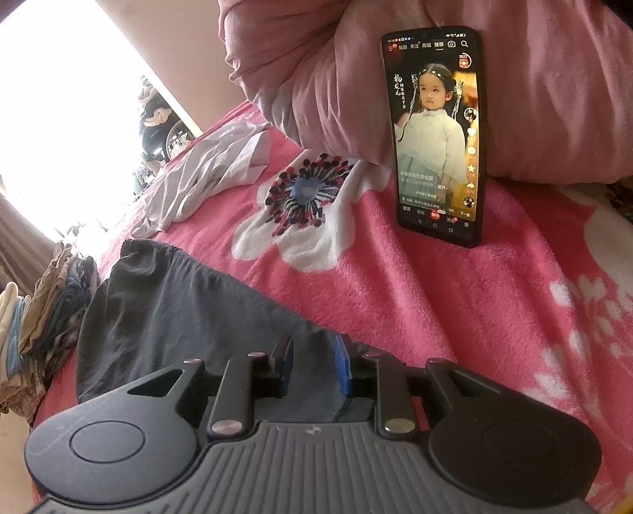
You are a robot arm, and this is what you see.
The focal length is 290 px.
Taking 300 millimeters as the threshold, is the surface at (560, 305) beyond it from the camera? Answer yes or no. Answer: No.
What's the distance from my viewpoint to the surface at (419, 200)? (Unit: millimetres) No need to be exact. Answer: Around 213 millimeters.
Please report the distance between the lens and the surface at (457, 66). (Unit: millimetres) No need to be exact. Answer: The surface at (457, 66) sits about 131 millimeters away.
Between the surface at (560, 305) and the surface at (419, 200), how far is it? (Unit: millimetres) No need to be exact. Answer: They're about 130 millimeters apart.
